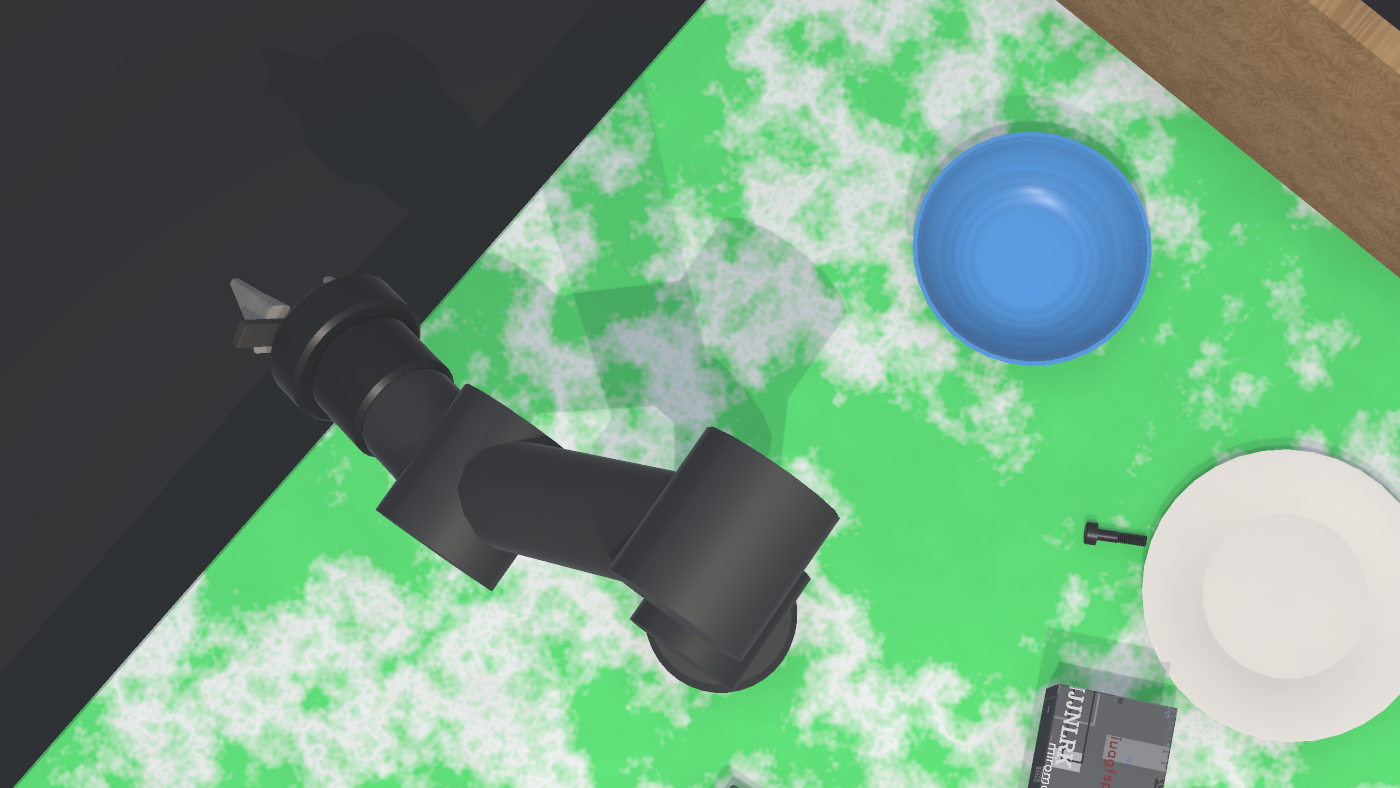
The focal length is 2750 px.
(1) distance the bowl located at (1032, 248) and the plate located at (1279, 595)
A. 130 centimetres
B. 29 centimetres
C. 61 centimetres
Solution: B
(2) What's the camera's distance to the plate located at (1279, 595)?
A. 183 centimetres
B. 85 centimetres
Solution: A
(3) Which of these two is further from the camera: the bolt located at (1110, 536), point (8, 331)?
A. the bolt located at (1110, 536)
B. point (8, 331)
Solution: B
(4) depth of point (1066, 348)
A. 367 centimetres
B. 183 centimetres
Solution: B
(5) Where along the depth axis is the bowl located at (1032, 248), counting from the camera?
A. 336 centimetres
B. 187 centimetres
C. 605 centimetres
Solution: B
(6) Compute the norm of the vector from the bolt located at (1110, 536) to point (65, 232).
A. 578 centimetres
B. 345 centimetres
C. 206 centimetres
D. 123 centimetres
Solution: D
(7) Which object, point (463, 464) or point (65, 232), has more distance to the camera?
A. point (65, 232)
B. point (463, 464)
Solution: A
